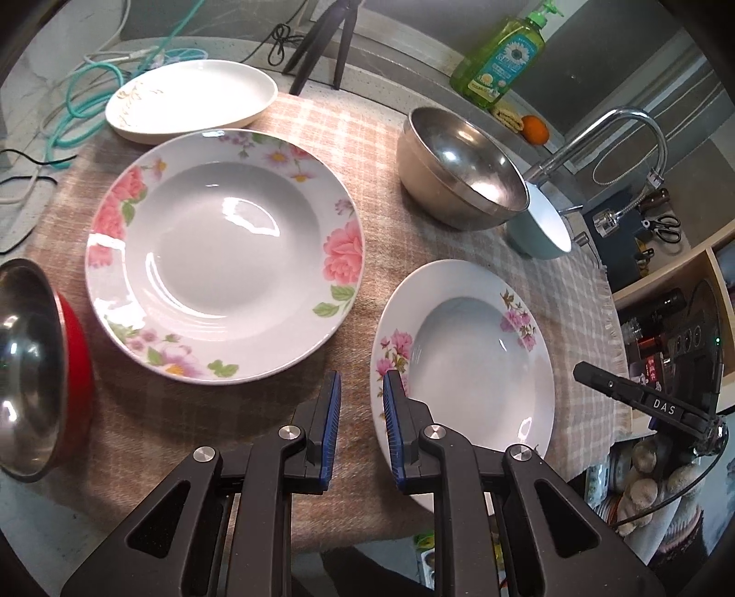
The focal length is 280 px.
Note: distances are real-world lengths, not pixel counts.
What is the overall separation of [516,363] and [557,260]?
0.281 m

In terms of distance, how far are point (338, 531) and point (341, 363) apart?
11.4 centimetres

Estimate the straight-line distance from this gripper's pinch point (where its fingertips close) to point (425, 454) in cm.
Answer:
6.1

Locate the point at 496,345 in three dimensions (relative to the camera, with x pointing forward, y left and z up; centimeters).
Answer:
(22.7, -11.8, -3.5)

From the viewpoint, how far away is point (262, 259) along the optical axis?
178 mm

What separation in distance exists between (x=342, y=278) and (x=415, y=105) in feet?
1.391

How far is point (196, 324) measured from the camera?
0.461ft

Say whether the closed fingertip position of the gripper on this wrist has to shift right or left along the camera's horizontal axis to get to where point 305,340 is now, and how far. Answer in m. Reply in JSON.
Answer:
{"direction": "left", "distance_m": 0.029}

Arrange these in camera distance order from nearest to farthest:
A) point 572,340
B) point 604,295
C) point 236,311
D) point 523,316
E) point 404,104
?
1. point 236,311
2. point 523,316
3. point 572,340
4. point 404,104
5. point 604,295

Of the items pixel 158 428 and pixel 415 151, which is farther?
pixel 415 151

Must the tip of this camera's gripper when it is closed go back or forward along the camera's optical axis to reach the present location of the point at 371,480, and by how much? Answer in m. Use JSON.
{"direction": "forward", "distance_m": 0.027}

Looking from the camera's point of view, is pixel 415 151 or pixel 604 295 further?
pixel 604 295

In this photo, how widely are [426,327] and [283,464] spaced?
0.499ft

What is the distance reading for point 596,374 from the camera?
0.173 metres

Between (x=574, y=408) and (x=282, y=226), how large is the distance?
0.406m

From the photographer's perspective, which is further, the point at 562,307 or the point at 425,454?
the point at 562,307

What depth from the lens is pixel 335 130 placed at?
268 millimetres

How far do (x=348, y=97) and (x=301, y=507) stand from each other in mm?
523

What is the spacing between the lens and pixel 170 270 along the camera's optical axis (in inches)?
5.82

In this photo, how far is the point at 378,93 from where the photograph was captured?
1.264 ft

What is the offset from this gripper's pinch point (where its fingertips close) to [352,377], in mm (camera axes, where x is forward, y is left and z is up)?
(48, 6, -12)

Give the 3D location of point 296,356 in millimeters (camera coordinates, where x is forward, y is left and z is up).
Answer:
(137, 33, -26)

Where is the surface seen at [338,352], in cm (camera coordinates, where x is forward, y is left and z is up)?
(18.1, 1.5, -3.1)

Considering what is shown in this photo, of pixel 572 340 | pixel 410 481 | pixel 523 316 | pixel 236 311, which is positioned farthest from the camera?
pixel 572 340

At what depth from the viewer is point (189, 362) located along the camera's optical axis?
0.387 feet

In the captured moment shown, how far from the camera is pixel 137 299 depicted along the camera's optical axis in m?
0.122

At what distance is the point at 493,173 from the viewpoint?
27.0cm
